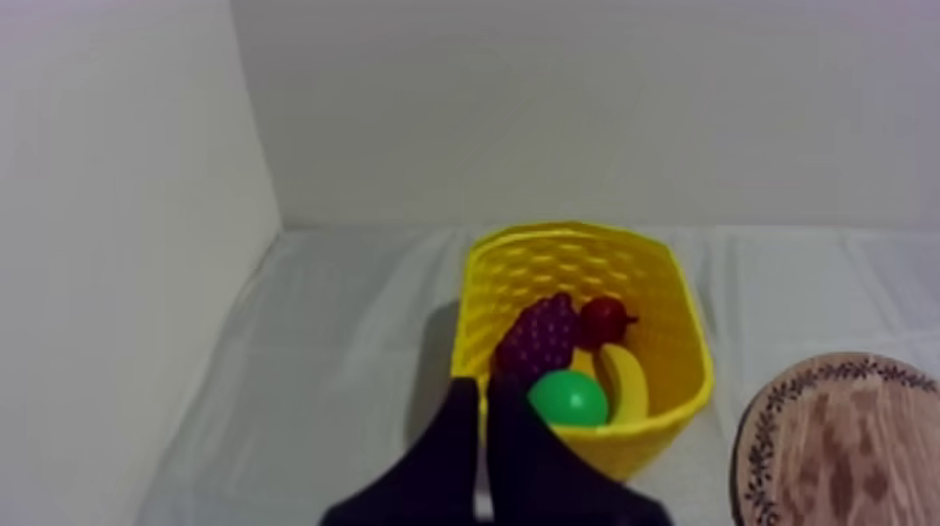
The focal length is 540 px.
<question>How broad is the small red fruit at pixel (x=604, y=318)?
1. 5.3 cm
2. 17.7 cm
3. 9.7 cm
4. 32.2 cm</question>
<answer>1</answer>
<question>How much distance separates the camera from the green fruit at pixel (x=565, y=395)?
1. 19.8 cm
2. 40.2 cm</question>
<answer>2</answer>
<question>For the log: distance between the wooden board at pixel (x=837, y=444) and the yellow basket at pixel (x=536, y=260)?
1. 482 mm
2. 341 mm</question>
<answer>2</answer>
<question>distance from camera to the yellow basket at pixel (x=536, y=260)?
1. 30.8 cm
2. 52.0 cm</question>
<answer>2</answer>
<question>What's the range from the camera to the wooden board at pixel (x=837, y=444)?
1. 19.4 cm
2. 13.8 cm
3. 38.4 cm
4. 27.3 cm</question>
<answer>3</answer>
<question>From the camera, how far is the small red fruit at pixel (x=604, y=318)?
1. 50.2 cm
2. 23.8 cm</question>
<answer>1</answer>
